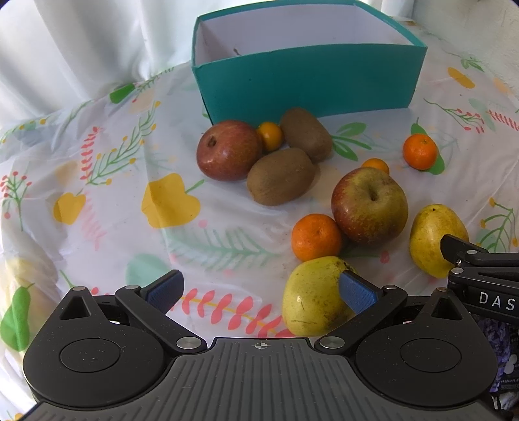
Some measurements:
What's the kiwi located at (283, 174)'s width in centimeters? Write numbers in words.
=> seven centimetres
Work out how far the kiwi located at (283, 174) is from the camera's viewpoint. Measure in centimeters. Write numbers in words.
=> twenty-two centimetres
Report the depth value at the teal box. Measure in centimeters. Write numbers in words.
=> twenty-one centimetres
